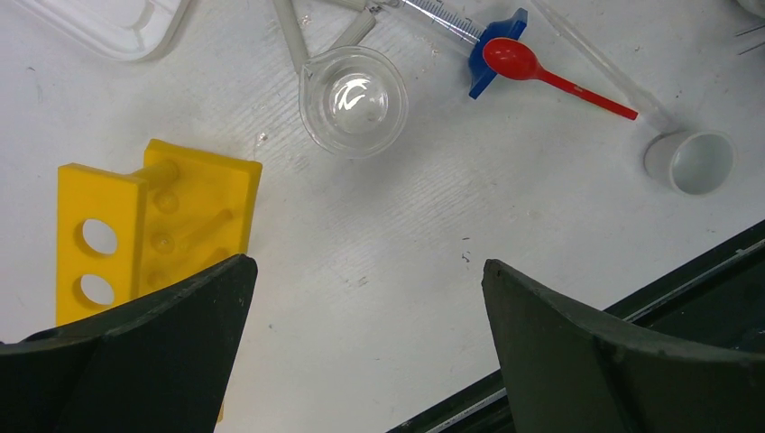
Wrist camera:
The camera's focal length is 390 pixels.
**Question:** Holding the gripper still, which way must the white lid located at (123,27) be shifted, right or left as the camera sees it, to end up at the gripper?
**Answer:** Right

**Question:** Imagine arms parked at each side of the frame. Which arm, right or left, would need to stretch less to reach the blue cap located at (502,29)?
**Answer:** Right

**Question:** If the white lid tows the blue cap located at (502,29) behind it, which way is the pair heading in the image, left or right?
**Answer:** Left

